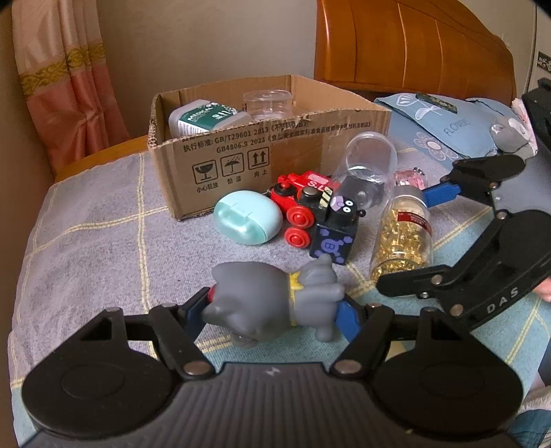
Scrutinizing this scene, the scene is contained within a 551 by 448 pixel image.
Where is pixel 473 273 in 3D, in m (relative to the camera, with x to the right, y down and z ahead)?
(0.110, 0.023, 0.108)

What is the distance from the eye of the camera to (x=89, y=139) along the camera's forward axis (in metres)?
0.48

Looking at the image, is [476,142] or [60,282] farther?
[476,142]

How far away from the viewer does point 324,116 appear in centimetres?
21.5

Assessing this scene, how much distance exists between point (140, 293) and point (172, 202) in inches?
3.21

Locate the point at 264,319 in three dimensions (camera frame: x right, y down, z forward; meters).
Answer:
(-0.004, 0.042, 0.118)

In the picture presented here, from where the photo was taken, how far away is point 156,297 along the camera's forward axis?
16.8 centimetres

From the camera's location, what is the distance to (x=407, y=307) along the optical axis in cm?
16.3

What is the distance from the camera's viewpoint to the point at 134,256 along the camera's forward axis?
0.19 meters

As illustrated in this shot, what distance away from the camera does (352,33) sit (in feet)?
2.11

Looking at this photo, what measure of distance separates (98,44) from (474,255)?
2.693 feet

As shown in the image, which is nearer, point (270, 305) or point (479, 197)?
point (270, 305)

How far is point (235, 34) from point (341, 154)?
775mm

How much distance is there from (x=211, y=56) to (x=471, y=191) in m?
0.89

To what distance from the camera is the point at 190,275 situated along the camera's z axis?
7.25 inches

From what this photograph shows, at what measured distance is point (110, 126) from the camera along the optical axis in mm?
575

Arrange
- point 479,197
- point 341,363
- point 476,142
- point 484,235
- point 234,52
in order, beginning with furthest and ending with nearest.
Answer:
point 234,52, point 476,142, point 479,197, point 484,235, point 341,363

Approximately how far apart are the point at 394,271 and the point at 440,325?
89 mm

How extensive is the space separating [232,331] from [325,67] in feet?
2.81

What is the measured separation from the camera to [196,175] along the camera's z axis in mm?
203

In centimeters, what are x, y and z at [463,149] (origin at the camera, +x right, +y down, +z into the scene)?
(54.8, -23.7, 56.2)

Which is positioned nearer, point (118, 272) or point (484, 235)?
point (484, 235)

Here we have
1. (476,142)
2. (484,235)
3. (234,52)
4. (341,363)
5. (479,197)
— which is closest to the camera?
(341,363)
